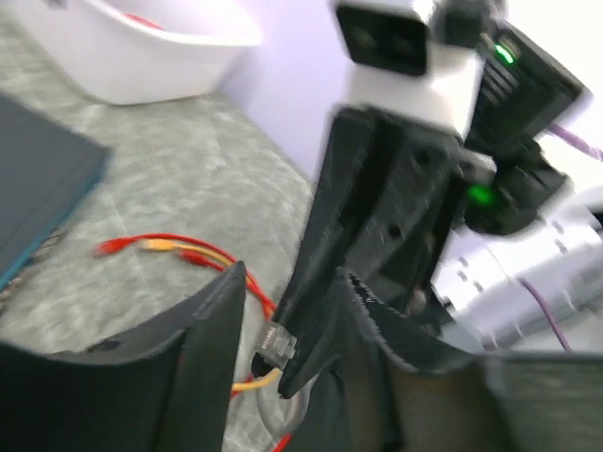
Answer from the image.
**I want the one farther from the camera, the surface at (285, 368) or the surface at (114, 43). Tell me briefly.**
I'd go with the surface at (114, 43).

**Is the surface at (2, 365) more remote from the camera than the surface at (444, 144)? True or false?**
False.

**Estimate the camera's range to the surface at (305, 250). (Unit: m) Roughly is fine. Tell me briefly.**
The camera is 0.18 metres from the surface at (305, 250).

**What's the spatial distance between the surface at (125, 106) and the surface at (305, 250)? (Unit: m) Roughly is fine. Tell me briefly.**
My estimate is 0.55 metres.

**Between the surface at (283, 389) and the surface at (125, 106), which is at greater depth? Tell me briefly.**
That would be the surface at (125, 106).

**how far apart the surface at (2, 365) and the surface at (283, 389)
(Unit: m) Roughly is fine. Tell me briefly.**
Best guess: 0.14 metres.

